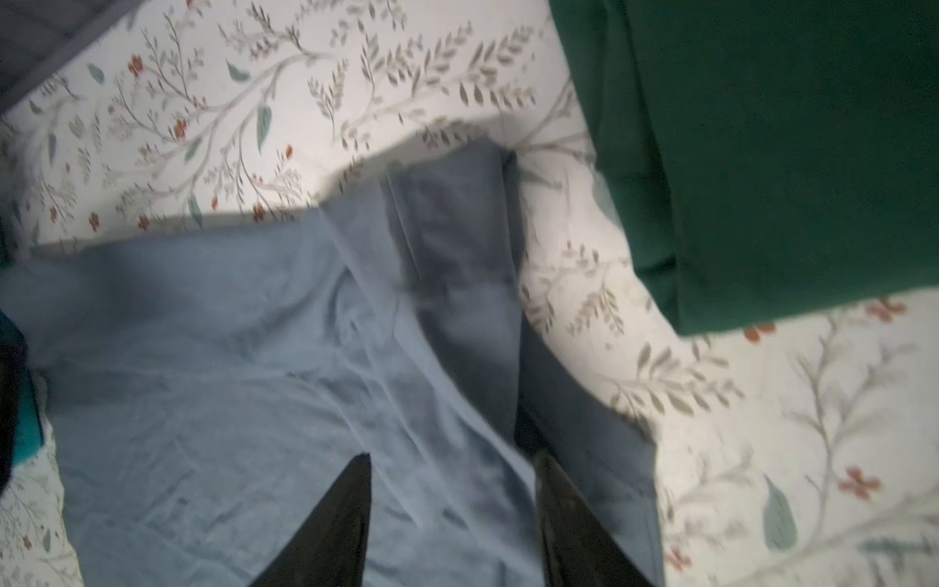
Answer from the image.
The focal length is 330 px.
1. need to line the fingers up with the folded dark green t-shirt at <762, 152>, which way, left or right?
To bring the tool in line with the folded dark green t-shirt at <762, 152>, nudge it right.
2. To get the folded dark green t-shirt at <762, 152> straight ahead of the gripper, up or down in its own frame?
In the gripper's own frame, the vertical direction toward the folded dark green t-shirt at <762, 152> is up.
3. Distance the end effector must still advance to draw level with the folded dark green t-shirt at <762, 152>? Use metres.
The gripper's remaining advance to be level with the folded dark green t-shirt at <762, 152> is 0.064m.
